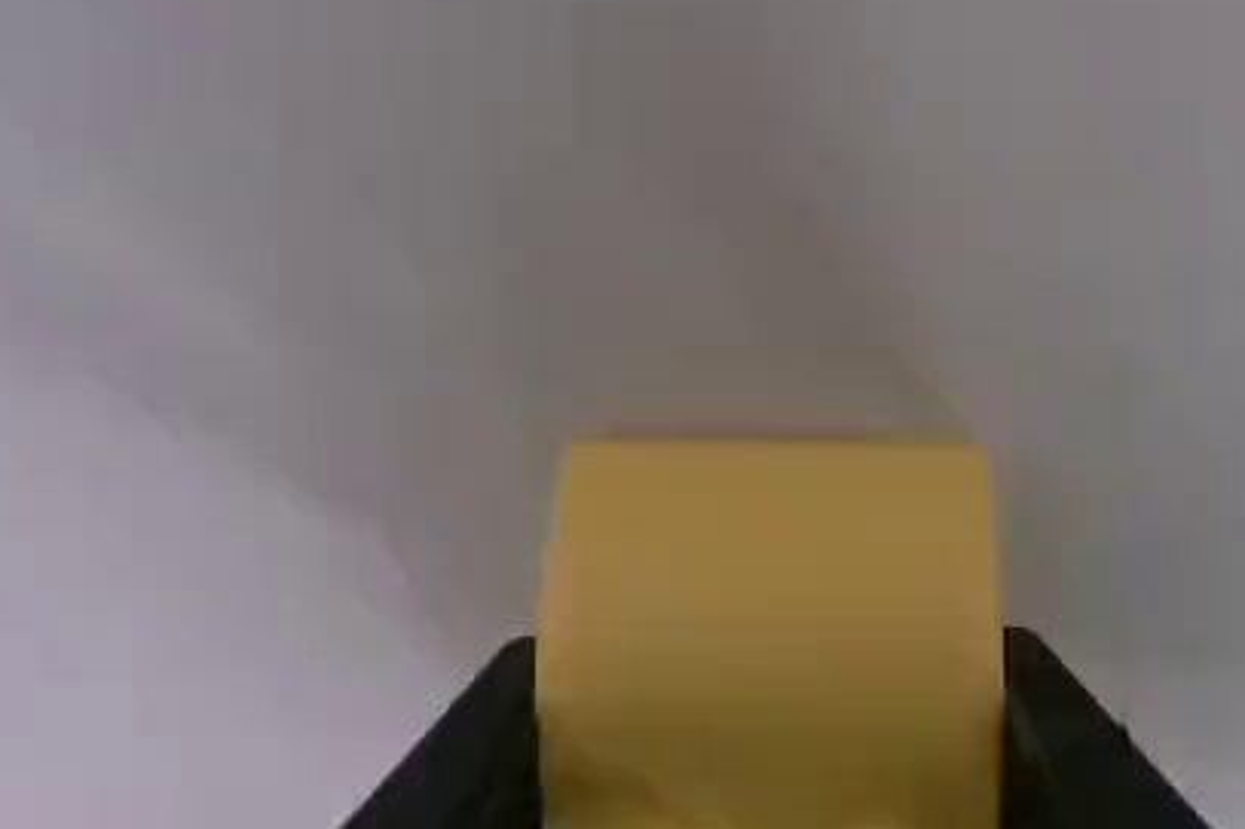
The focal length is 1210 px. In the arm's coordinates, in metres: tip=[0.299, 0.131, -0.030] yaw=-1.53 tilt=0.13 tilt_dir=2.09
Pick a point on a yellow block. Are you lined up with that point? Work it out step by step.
Yellow block: at (769, 650)
Where the gripper would land: (780, 701)
Error right in the image ≈ 0.001 m
Error up in the image ≈ 0.016 m
Image right, in the arm's axes = (cos(yaw), sin(yaw)) = (cos(-1.53), sin(-1.53)) = (0.041, -0.999)
Image up, in the arm's axes = (-sin(yaw), cos(yaw)) = (0.999, 0.041)
Move = error right · image right + error up · image up = 0.001 · (0.041, -0.999) + 0.016 · (0.999, 0.041) = (0.016, 0.000) m
Goal = tip + move = (0.299, 0.131) + (0.016, 0.000) = (0.315, 0.131) m
Distance to move = √(0.016² + 0.000²) = 0.016 m
Lined up (within 0.02 m)? 0.016 < 0.02, so yes
